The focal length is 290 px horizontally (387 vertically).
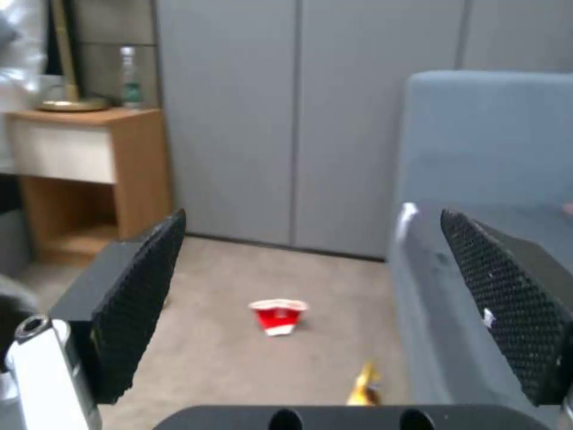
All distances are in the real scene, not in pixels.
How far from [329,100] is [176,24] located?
2.135ft

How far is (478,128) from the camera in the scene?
34.99 inches

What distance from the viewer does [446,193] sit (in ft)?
3.062

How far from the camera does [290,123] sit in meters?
1.193

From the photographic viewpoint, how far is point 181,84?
1.222 meters

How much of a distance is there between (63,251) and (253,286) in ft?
2.551

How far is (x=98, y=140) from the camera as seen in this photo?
0.964 m

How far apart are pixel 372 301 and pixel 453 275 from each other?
1.906 feet

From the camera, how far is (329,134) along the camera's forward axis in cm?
117.9

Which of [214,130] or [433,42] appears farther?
[214,130]

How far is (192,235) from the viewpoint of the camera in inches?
56.29

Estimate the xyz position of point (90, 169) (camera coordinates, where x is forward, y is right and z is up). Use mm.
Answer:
(1004, -683, 109)

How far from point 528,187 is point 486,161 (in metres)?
0.136

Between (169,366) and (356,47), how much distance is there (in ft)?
3.283

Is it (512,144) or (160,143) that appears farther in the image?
(160,143)

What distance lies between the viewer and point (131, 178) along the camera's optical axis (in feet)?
3.506

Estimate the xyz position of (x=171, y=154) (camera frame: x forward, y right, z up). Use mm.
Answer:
(1319, -523, 196)

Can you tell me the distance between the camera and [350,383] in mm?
776

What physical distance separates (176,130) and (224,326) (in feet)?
2.349

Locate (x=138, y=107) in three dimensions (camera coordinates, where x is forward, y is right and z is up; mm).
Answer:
(1160, -593, 313)

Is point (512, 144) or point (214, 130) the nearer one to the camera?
point (512, 144)
